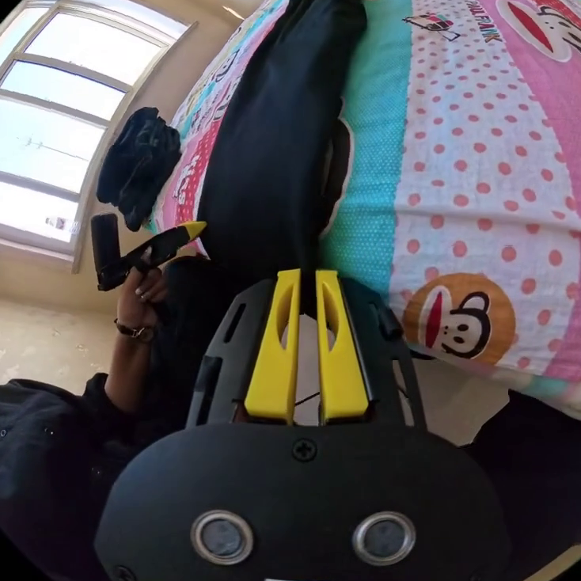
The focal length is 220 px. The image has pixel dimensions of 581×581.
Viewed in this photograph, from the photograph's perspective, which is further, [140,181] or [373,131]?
[140,181]

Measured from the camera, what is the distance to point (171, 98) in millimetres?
978

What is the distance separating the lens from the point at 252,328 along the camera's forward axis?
0.283ft

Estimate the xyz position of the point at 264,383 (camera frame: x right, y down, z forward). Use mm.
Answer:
(-9, 30, 68)

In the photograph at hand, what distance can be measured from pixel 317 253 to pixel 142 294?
239 mm

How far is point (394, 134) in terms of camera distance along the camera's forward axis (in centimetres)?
13.0

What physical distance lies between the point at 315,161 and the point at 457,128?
113 millimetres

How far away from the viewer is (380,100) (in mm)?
142

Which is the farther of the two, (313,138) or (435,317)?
(313,138)

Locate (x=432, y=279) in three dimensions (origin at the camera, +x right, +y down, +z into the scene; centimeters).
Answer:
(8.3, -0.6, 11.3)

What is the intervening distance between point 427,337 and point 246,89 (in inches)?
15.69

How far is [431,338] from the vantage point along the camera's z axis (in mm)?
125

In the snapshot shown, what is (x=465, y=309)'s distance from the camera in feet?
0.333

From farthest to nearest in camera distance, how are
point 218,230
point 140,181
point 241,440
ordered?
point 140,181 → point 218,230 → point 241,440

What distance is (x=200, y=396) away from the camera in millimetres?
65

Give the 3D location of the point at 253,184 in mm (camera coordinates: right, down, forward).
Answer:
(-39, -108, 210)

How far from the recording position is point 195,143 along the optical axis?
1.434 feet

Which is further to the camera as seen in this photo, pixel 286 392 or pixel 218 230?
pixel 218 230

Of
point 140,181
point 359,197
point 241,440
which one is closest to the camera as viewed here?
point 241,440

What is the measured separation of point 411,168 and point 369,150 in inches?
1.58

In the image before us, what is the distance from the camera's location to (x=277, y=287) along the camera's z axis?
0.358 feet

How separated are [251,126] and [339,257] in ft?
0.701

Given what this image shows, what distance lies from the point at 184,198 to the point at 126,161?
13.87 inches
